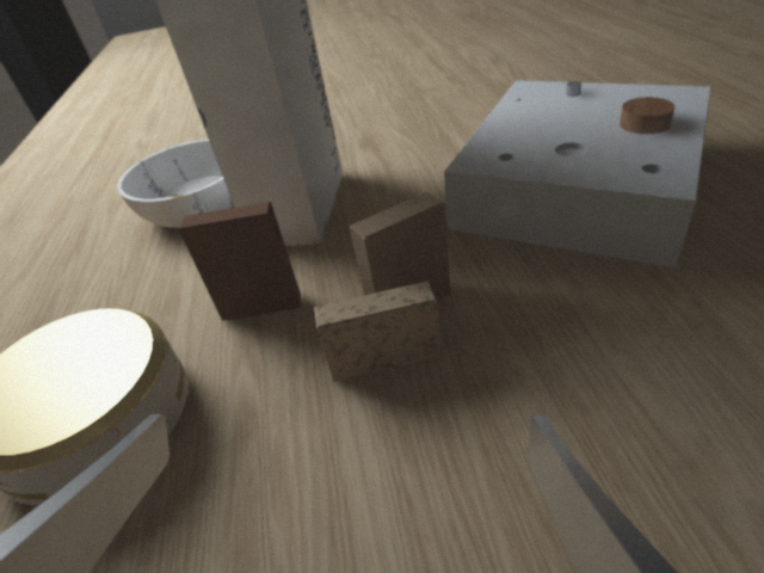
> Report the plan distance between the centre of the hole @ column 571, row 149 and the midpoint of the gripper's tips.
0.23 metres
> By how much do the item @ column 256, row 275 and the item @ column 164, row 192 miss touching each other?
0.08 metres
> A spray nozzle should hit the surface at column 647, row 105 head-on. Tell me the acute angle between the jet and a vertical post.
0 degrees
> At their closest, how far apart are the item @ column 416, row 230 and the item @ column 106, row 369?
0.09 metres
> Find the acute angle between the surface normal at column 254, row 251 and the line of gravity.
90 degrees
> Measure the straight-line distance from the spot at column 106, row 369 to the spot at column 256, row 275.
0.08 metres
